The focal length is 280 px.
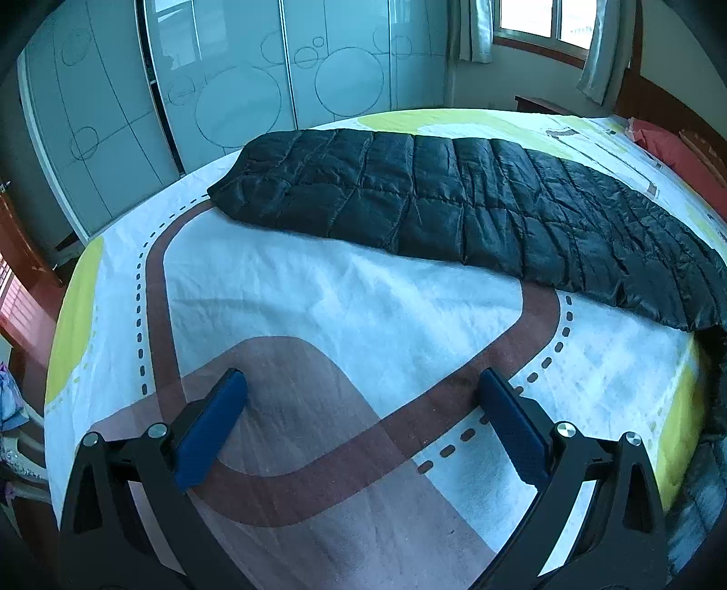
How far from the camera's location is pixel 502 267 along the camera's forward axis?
0.132 meters

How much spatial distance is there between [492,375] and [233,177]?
21.7 cm

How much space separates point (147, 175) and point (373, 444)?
5.909 feet

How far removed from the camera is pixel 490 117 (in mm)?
348

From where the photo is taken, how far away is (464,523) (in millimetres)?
70

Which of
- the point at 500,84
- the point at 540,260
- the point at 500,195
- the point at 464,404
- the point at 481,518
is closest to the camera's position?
the point at 481,518

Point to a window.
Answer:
(545, 17)

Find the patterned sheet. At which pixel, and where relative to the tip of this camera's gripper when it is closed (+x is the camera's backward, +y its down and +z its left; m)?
(317,295), offset (-0.004, -0.034, 0.022)

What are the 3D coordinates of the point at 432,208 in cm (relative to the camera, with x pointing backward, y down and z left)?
(-15.9, -5.2, -4.2)

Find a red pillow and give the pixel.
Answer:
(682,154)

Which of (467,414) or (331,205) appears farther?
(331,205)

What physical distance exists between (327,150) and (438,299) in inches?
6.20

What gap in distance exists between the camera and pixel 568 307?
0.401 ft

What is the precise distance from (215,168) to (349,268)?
0.208 metres

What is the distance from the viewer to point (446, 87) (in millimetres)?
1691

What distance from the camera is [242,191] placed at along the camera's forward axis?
7.11 inches

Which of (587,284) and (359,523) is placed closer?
(359,523)

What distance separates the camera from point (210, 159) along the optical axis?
52.01 inches

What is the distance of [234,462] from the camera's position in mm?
87

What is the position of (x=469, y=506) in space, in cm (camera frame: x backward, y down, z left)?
(-7.4, 7.6, -3.8)

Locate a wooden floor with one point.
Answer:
(27, 317)
